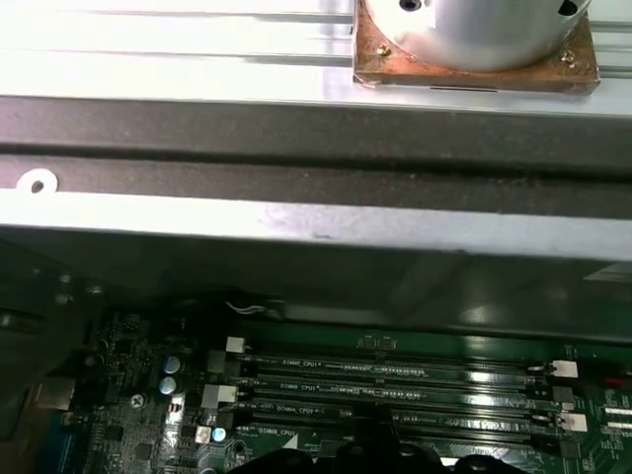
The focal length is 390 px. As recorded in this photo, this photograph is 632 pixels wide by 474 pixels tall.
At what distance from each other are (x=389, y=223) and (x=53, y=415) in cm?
19.2

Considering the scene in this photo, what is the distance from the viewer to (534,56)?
24.4cm

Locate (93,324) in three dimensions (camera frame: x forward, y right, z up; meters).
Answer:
(0.158, -0.090, -0.034)

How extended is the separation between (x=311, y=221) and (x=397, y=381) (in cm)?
15.2

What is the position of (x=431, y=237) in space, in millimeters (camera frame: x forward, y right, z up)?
(47, 14, 0)

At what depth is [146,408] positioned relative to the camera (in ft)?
0.59

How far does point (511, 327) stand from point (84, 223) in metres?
0.17

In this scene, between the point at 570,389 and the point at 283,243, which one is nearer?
the point at 283,243

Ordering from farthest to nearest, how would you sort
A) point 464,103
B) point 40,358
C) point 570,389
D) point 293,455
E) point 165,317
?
point 464,103 > point 165,317 > point 570,389 > point 40,358 > point 293,455

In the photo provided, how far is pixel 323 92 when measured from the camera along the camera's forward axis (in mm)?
257

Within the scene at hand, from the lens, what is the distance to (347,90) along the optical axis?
257 millimetres

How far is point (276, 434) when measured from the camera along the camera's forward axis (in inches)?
6.88

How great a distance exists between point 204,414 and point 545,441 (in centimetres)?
14.7

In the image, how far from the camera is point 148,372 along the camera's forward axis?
0.608 feet

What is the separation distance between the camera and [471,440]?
17.0cm

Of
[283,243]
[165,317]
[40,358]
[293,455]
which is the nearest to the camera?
[283,243]

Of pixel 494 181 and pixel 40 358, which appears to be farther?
pixel 40 358

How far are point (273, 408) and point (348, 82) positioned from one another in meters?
0.20

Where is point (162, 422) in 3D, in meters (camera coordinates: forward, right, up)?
(0.178, -0.070, -0.083)

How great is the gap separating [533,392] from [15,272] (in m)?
0.20

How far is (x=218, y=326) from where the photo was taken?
0.626 feet

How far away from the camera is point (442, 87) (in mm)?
255

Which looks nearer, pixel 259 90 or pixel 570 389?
pixel 570 389
